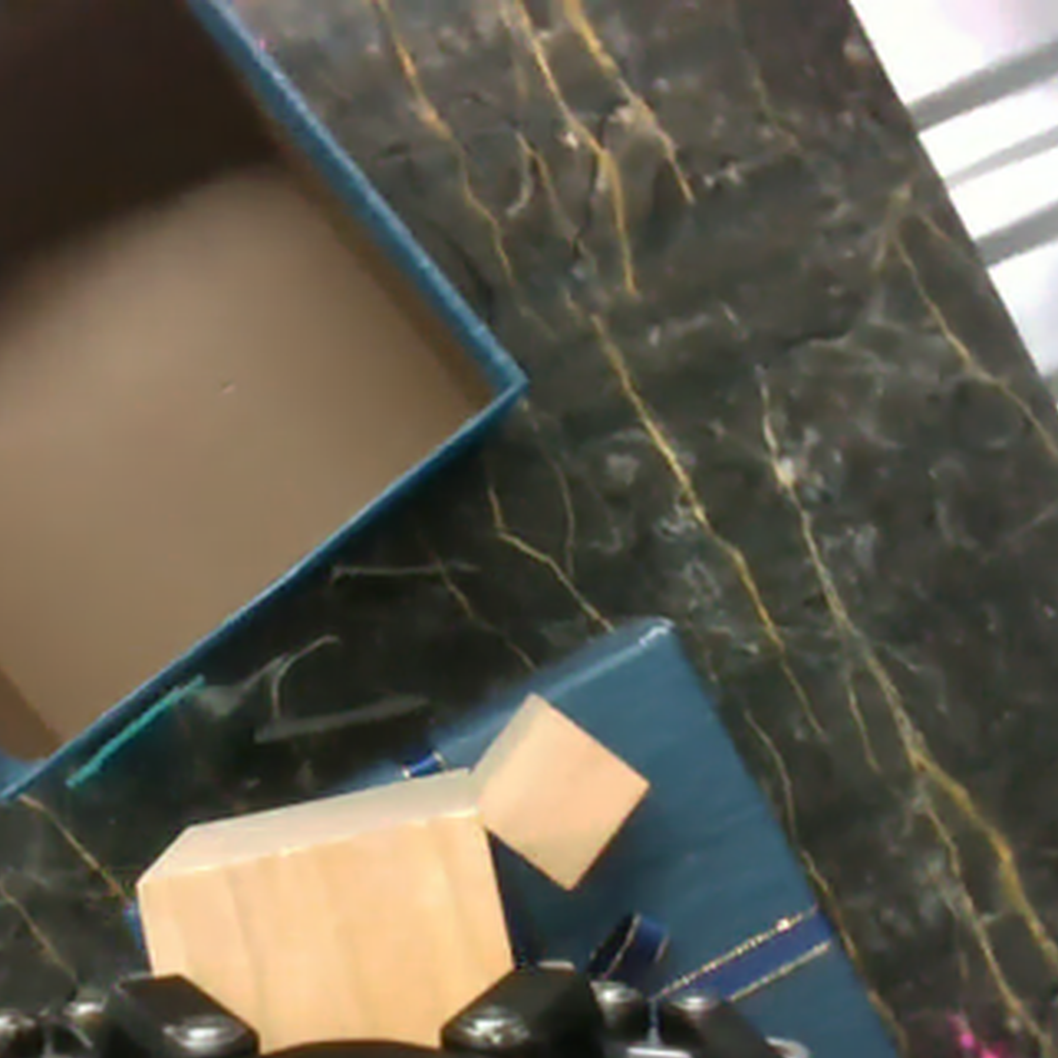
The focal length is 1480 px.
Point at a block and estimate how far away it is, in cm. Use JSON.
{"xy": [558, 792], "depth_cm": 32.5}
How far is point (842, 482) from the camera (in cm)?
38.9
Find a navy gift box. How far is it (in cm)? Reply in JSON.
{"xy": [60, 341], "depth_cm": 38.5}
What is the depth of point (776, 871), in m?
0.355
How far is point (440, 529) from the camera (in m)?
0.388
